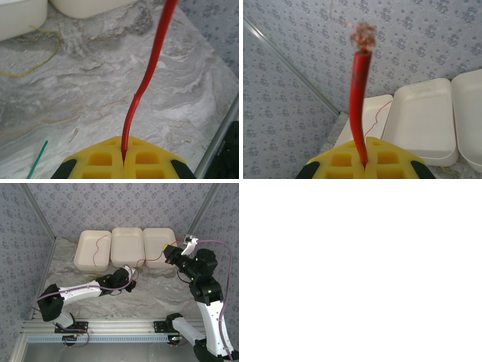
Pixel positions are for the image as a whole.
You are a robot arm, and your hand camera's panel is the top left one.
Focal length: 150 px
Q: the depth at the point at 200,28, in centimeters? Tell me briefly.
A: Estimated at 50.9 centimetres.
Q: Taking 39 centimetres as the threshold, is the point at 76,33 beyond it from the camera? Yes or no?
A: no
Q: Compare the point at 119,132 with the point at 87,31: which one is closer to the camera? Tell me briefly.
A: It looks like the point at 119,132 is nearer.
